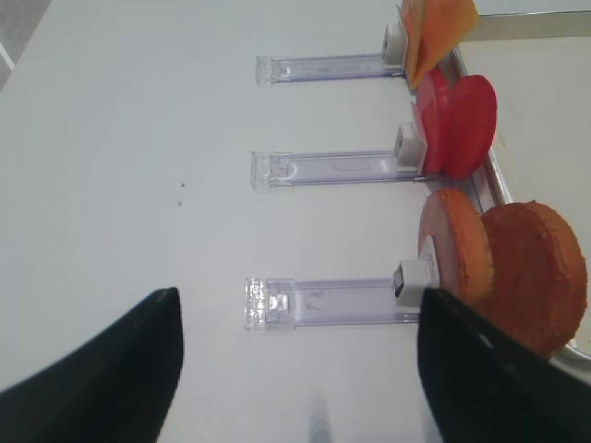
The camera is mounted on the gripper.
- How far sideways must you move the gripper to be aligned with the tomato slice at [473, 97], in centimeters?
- Right 13.1 centimeters
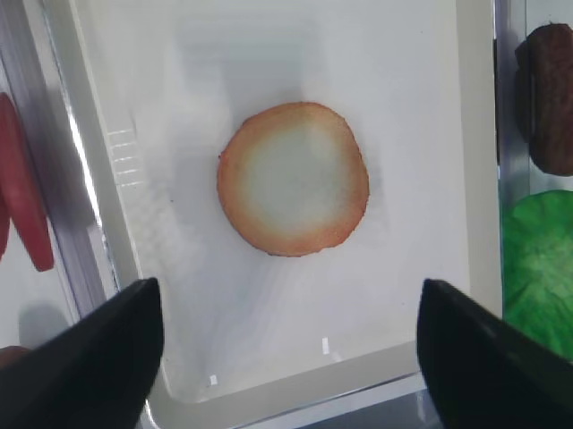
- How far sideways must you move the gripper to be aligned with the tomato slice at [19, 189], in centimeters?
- Left 11.0 centimeters
